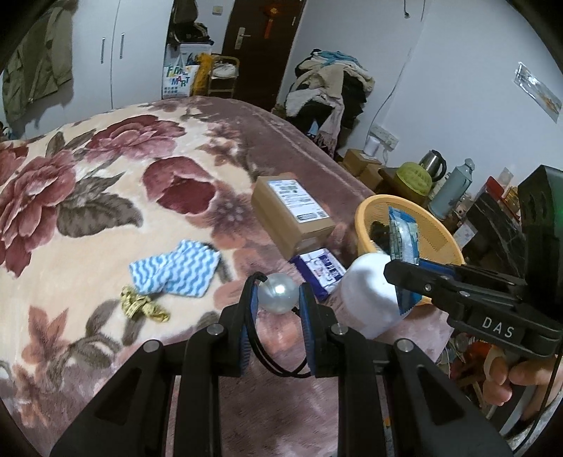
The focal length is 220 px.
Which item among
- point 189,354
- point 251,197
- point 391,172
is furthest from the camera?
point 391,172

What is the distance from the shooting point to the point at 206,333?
74mm

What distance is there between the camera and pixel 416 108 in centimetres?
114.6

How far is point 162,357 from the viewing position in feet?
0.199

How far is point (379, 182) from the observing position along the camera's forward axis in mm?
1379

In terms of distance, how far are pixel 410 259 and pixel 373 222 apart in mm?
343

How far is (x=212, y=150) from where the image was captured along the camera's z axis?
569 mm

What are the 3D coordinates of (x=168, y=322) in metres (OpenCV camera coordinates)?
(-0.168, 0.130, 0.273)

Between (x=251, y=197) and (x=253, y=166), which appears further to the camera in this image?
(x=253, y=166)

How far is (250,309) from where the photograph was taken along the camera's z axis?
3.73 inches

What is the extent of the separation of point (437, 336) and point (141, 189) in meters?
0.737

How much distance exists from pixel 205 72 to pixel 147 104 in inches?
28.63

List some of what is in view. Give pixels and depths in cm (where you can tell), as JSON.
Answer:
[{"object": "thin black elastic hair tie", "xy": [262, 355]}, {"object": "crumpled gold wrapper", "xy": [143, 308], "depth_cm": 25.3}, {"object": "small blue-and-white tissue pack", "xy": [322, 269], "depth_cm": 38.3}, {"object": "pearly white bead", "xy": [277, 294], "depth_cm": 10.8}, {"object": "blue-and-white wavy-striped cloth", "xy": [176, 271], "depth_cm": 29.0}, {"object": "white paper bag", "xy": [178, 79], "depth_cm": 114.1}]

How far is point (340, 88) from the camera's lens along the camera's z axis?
1257 mm

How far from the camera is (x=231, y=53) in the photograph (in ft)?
5.078

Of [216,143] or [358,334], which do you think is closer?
[358,334]

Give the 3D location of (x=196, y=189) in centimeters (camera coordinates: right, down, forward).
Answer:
(-19.1, -10.4, 45.8)
